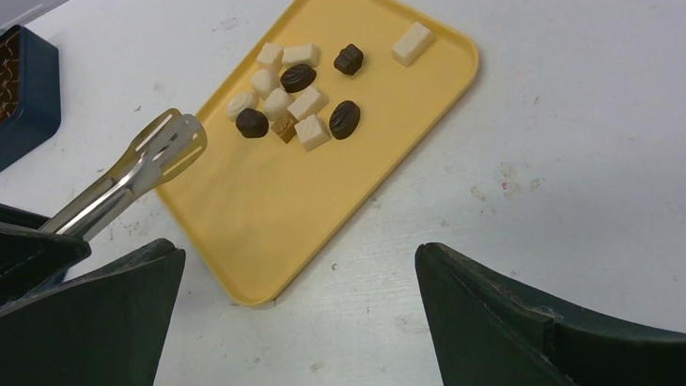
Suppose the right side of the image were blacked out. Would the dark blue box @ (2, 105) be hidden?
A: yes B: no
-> B: no
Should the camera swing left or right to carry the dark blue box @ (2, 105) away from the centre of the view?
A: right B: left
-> A: right
